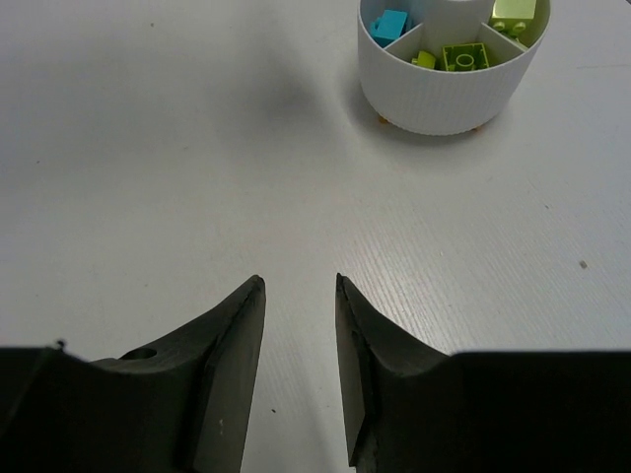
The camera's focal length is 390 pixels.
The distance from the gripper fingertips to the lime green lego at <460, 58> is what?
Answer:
25.0 centimeters
